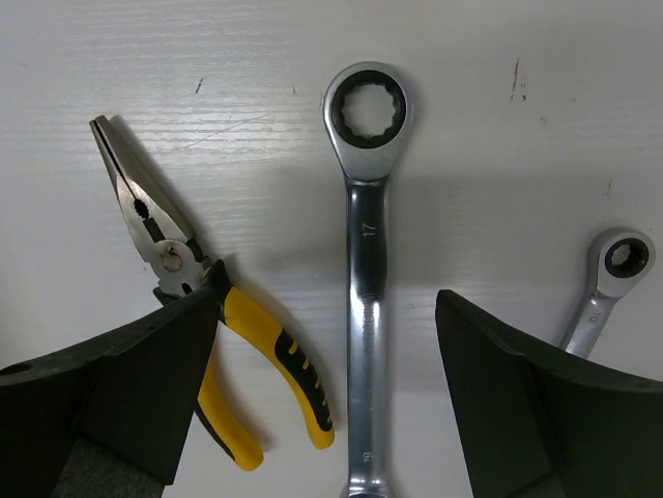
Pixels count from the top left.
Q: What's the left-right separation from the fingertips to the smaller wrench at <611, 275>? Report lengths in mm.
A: 110 mm right
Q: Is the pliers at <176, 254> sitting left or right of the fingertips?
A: left
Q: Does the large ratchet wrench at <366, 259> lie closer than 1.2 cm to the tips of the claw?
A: no
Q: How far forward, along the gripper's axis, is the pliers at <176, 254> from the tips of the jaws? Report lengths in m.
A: 0.019 m
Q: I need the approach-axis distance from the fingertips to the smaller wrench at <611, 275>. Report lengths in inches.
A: 0.4 in
